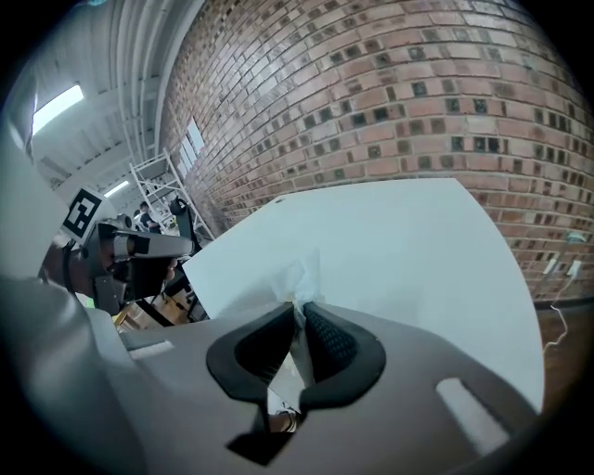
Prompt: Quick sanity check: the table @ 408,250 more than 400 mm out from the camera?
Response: No

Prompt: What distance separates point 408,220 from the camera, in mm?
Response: 237 mm from the camera.

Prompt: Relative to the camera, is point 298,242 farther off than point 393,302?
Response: Yes

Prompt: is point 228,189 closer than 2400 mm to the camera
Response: Yes

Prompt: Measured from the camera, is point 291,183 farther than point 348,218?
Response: Yes

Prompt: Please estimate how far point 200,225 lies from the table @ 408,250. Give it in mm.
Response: That's roughly 2682 mm.

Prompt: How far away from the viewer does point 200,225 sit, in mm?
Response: Roughly 2116 mm.

